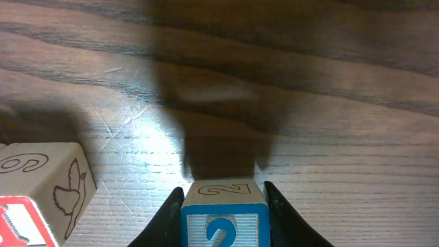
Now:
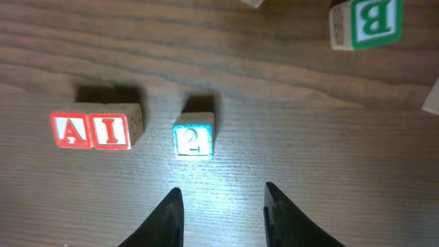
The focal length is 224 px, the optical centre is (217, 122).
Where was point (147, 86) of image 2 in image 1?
[88, 107]
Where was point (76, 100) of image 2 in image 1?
out of view
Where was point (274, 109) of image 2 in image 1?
[343, 148]
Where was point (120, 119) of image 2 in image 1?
[21, 207]
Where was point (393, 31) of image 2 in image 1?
out of view
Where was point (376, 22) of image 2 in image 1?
out of view
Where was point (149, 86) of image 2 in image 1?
[93, 108]
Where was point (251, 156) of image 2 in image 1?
hidden
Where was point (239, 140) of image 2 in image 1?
hidden
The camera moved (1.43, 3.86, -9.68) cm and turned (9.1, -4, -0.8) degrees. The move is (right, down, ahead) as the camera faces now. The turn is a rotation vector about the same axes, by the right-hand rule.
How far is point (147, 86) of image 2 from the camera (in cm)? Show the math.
In image 1: (88, 107)
Lens distortion: small
Without the rotation = (88, 107) rotated by (-9.1, 4, 0.8) degrees = (108, 141)
Disparity in y = 141 − 86 = 55 px
Pixels from centre = 141 − 122 = 19 px
Depth = (focal length × move down − pixels from centre × move ahead) ÷ disparity = (224 × 3.86 − 19 × (-9.68)) ÷ 55 = (864.64 − (-183.92)) ÷ 55 = 1048.56 ÷ 55 = 19.1 cm
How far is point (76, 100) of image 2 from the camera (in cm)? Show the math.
In image 1: out of view, so can't triangulate
Depth by eye ≈ 19.4 cm
